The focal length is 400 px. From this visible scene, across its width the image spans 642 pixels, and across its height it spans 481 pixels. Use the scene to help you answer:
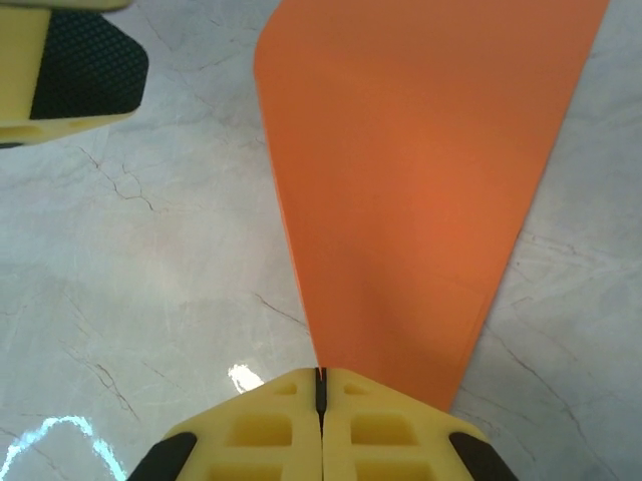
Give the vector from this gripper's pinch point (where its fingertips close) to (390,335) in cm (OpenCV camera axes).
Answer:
(1.9, -1.0, 1.5)

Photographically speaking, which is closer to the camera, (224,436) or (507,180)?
(224,436)

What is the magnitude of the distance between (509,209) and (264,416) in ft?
0.260

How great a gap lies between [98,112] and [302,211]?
0.217ft

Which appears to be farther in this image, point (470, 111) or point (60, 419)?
point (60, 419)

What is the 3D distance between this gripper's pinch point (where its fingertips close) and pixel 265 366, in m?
0.035

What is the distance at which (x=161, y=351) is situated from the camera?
0.143 meters

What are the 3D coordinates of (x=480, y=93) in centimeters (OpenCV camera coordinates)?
(4.8, -4.3, 11.4)

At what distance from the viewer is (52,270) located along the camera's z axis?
186 mm

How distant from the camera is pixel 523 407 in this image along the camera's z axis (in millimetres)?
91

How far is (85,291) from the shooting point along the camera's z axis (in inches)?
6.73

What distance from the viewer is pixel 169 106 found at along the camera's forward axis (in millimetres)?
181

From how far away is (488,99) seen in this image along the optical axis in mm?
113

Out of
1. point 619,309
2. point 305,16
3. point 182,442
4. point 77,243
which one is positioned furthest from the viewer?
point 77,243

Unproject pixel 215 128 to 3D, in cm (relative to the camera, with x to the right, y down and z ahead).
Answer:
(-4.2, -4.7, 16.3)

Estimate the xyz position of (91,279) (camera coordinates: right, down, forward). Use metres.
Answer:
(-0.098, 0.016, 0.172)

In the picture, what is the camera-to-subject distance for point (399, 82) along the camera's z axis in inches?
4.98

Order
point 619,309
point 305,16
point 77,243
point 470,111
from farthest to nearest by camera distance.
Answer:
point 77,243 → point 305,16 → point 470,111 → point 619,309

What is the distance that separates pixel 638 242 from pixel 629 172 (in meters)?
0.017

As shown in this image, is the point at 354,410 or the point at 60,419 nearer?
the point at 354,410

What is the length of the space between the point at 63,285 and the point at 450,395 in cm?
17.1

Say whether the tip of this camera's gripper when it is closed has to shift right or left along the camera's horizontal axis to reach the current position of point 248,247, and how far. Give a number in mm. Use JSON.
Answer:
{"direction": "left", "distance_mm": 25}

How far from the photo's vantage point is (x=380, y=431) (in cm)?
7.0

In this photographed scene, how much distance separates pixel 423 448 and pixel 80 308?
163 millimetres

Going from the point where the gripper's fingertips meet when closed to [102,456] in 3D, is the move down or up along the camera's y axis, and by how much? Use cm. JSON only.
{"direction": "down", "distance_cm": 4.3}

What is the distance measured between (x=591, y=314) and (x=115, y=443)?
6.14 inches

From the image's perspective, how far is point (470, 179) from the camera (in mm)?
109
